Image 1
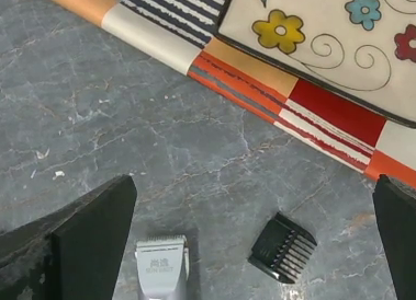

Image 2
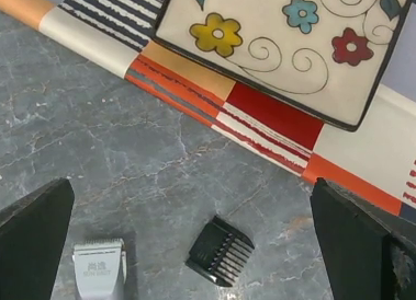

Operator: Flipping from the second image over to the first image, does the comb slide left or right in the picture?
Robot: Right
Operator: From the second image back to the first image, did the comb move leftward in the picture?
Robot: No
